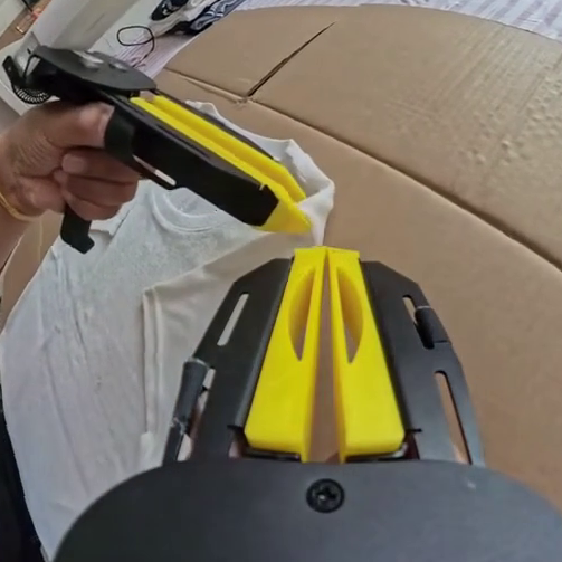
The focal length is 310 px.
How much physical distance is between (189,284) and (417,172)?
0.262 meters

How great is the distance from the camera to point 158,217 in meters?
0.422

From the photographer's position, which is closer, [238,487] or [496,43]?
[238,487]

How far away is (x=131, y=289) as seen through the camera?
1.303 ft

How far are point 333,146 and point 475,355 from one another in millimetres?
255

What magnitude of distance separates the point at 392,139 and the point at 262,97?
246 millimetres

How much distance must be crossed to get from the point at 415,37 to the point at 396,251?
1.106ft

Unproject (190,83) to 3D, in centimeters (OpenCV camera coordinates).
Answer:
(-21.5, -43.0, 60.3)

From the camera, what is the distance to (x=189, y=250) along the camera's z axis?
363mm

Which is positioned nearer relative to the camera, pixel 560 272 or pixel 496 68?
pixel 560 272

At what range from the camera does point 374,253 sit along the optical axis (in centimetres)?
25.7

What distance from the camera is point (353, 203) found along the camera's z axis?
0.932 feet

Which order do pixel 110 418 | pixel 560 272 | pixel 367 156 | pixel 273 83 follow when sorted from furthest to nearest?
1. pixel 273 83
2. pixel 110 418
3. pixel 367 156
4. pixel 560 272

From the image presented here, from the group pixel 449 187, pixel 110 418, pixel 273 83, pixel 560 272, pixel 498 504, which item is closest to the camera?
pixel 498 504

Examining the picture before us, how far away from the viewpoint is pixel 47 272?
58.9cm

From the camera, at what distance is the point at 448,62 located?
28.7cm

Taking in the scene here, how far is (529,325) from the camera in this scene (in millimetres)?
177

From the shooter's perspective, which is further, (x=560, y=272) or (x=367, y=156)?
(x=367, y=156)

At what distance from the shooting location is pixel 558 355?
0.160 metres

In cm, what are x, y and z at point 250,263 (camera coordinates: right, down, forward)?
(-3.0, -1.7, 30.9)

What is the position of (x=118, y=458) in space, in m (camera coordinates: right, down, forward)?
(-0.193, 0.206, 0.313)

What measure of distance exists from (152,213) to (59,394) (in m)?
0.322

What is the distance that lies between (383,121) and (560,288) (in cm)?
24.4
